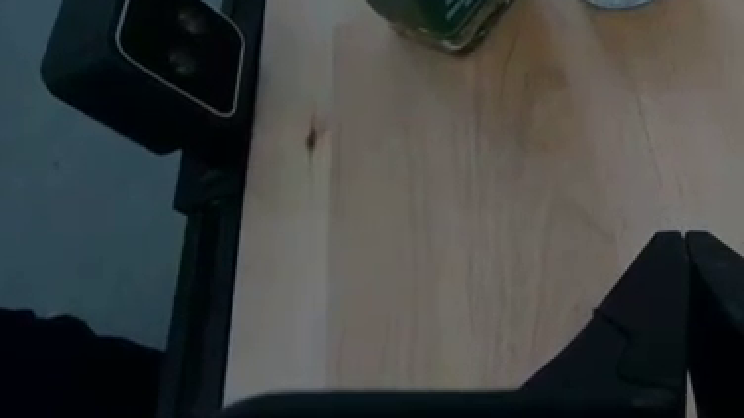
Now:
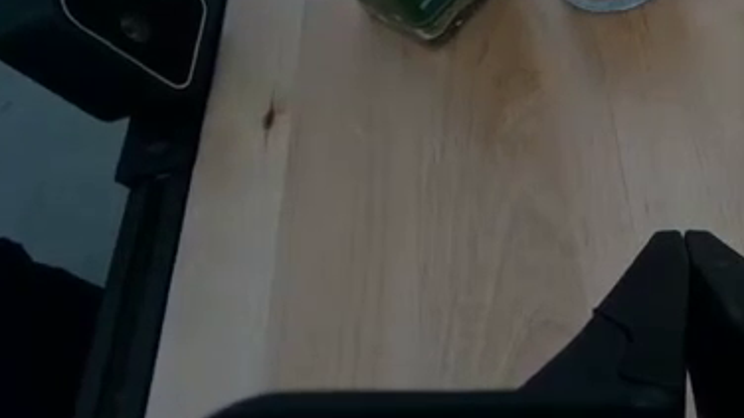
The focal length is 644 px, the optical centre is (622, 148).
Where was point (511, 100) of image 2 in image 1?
[539, 99]
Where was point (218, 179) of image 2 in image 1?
[269, 199]
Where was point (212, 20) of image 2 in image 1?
[250, 51]
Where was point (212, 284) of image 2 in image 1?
[271, 297]
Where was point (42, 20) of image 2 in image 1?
[101, 61]
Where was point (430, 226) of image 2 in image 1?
[472, 226]
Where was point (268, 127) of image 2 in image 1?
[311, 147]
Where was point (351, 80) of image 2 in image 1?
[385, 95]
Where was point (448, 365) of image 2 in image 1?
[500, 356]
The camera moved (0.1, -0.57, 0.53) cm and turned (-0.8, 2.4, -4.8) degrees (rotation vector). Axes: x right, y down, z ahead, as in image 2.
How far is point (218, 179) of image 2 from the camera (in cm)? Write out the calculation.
Same point in image 1: (269, 199)
Lens distortion: small
Without the rotation = (269, 199) rotated by (0.8, -2.4, 4.8) degrees = (231, 160)
Disparity in y = 160 - 179 = -19 px
Pixels from centre = 160 - 148 = 12 px
Depth = (focal length · move down - pixels from centre · move ahead) / disparity = (644 · (-0.57) - 12 · 0.53) / (-19) = (-367.08 - 6.36) / (-19) = -373.44 / (-19) = 19.7 cm
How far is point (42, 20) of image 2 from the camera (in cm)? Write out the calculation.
Same point in image 1: (101, 61)
Lens distortion: too large to triangulate
Estimated depth ≈ 16.7 cm
